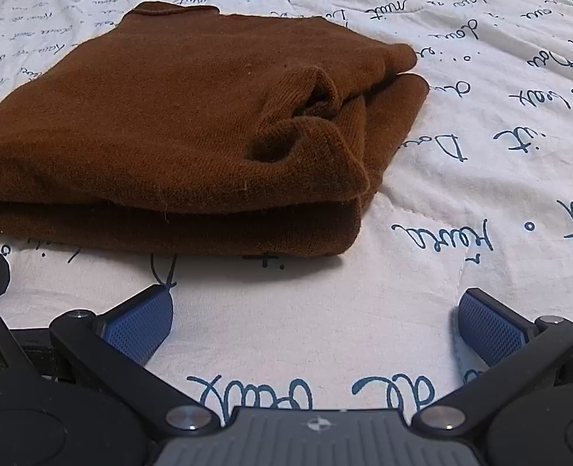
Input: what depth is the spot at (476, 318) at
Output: 120 mm.
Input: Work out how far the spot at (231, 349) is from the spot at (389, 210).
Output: 88 mm.
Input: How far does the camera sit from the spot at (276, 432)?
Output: 57 mm.
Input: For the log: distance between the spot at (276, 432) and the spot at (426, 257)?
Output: 115 mm.
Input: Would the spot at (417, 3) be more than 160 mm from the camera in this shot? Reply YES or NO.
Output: YES.
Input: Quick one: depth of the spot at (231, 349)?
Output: 134 mm.
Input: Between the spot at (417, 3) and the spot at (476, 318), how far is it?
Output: 384 mm.
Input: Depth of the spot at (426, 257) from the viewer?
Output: 157 mm.
